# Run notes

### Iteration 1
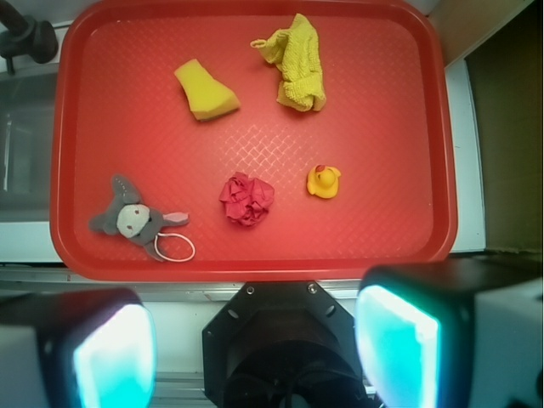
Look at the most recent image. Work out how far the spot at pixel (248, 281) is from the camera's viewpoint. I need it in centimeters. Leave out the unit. 27.8

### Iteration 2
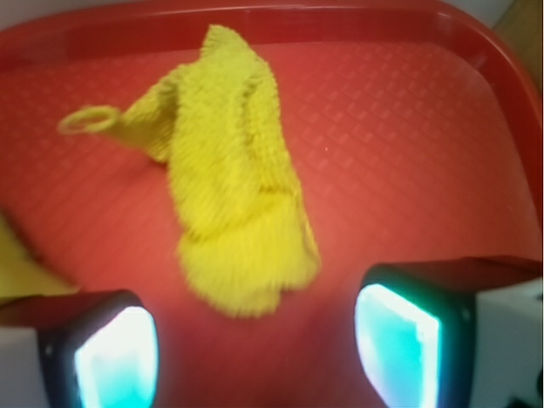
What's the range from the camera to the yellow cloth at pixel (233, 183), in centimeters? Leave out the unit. 7.4
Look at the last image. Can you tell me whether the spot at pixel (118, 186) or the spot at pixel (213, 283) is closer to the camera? spot at pixel (213, 283)
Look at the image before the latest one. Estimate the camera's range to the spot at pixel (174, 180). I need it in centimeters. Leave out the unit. 29.1
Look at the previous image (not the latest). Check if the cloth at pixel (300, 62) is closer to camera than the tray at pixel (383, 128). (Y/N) Y
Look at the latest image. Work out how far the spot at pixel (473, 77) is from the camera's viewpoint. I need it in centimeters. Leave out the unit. 14.0
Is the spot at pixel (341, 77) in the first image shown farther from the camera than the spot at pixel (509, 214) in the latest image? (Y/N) Y
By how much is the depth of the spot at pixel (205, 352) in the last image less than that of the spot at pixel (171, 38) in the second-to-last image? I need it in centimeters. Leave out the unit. 19.7
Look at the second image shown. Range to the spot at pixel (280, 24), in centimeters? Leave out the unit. 13.2
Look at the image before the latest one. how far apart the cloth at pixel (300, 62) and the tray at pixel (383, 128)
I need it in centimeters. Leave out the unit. 11.5
